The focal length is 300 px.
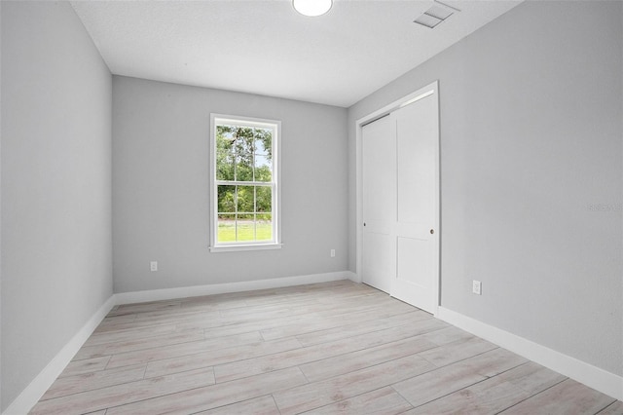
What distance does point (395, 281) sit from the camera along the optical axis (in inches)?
148

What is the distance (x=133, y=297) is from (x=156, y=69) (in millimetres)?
2645

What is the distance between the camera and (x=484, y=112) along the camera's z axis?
8.64 ft

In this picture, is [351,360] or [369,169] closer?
[351,360]

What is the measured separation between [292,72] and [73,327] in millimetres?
3186

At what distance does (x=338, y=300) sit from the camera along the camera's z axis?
368cm

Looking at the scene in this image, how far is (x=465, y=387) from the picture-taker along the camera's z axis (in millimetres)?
1919

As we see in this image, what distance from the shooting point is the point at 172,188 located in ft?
12.3

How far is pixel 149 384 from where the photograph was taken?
6.39ft

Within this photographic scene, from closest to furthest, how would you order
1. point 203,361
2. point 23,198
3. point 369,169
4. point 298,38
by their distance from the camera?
point 23,198, point 203,361, point 298,38, point 369,169

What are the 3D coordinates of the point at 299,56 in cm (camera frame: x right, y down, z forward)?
(-13, -156, 314)

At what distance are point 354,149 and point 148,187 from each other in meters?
2.86

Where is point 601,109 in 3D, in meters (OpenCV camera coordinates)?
(1.82, -0.61, 1.90)

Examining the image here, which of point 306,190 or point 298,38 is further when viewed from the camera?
point 306,190

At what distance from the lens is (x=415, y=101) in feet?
11.3

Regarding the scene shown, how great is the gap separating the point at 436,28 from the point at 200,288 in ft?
12.6

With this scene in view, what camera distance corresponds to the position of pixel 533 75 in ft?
7.43

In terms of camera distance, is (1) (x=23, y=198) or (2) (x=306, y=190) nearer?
(1) (x=23, y=198)

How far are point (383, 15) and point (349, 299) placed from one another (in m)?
2.98

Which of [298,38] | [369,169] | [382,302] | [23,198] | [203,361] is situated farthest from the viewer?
[369,169]

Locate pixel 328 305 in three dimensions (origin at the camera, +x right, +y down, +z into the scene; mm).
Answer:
(197, 1134, 3506)

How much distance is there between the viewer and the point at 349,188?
4.74 metres

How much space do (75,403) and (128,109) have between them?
3.04m
